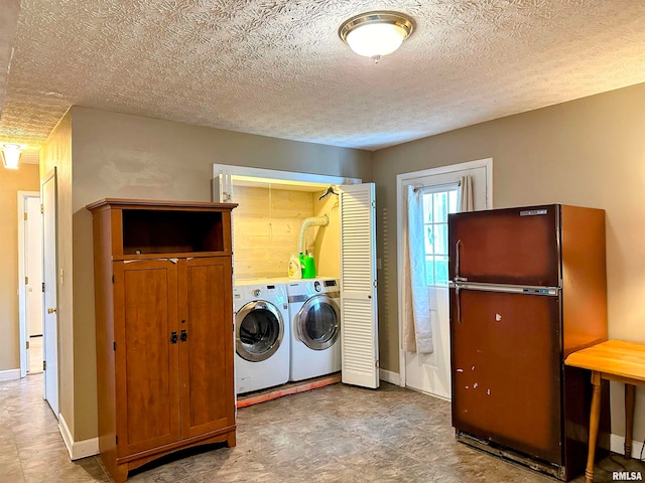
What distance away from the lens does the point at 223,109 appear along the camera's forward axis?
3250 millimetres

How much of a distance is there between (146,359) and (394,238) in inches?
101

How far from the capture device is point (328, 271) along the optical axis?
5.19 metres

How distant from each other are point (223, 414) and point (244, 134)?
2276mm

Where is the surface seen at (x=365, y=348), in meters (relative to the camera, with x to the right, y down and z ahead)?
(0.42, 1.04, 4.39)

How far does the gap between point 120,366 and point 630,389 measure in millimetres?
3154

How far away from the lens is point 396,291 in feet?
14.7

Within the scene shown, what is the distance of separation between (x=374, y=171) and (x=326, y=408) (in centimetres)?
239

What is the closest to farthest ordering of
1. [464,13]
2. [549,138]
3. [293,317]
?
1. [464,13]
2. [549,138]
3. [293,317]

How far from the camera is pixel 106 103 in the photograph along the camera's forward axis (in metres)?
3.09

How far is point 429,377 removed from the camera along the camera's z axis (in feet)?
13.8

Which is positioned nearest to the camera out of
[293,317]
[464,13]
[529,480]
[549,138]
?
[464,13]

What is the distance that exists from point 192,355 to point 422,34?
240 centimetres

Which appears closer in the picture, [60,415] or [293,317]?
[60,415]

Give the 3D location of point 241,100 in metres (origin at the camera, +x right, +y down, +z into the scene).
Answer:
(-0.55, -0.95, 3.05)

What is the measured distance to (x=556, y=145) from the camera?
325cm

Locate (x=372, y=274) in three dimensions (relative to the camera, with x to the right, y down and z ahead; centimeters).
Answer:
(48, 31, 435)

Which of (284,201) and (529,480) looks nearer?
(529,480)

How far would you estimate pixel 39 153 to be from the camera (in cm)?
454

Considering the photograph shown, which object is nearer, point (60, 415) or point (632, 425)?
point (632, 425)

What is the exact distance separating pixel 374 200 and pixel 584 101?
1.93 m

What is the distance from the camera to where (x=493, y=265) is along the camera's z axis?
2951mm

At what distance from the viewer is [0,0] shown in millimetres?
1031
